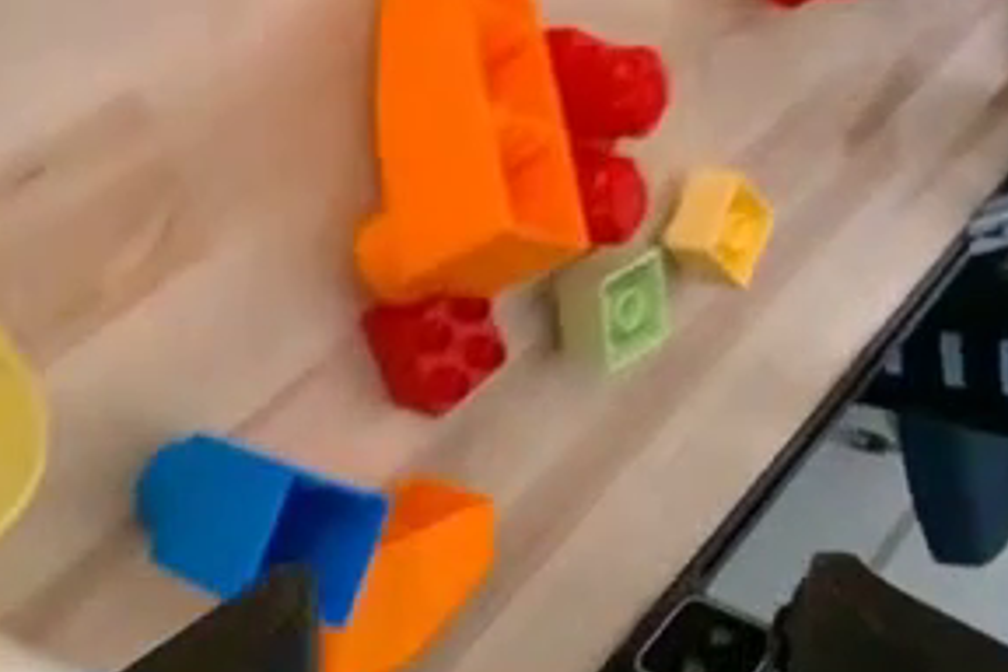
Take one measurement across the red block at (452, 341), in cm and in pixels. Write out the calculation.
Real size ≈ 3.5 cm
Endpoints: (383, 370), (496, 324)
Size in the image = √((496 - 383)² + (370 - 324)²) = 122 px
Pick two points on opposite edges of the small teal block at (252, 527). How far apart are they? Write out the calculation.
Real size ≈ 5.9 cm
Endpoints: (136, 488), (365, 566)
Size in the image = √((365 - 136)² + (566 - 488)²) = 242 px
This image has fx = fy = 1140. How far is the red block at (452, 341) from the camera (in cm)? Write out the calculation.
Distance from the camera = focal length · real size / size in the image = 1140 · 3.5 / 122 = 32.7 cm
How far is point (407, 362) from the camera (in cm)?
31.5
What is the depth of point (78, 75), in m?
0.247
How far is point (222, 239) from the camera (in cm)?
28.1
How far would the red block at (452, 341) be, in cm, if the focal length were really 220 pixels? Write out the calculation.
Distance from the camera = focal length · real size / size in the image = 220 · 3.5 / 122 = 6.3 cm
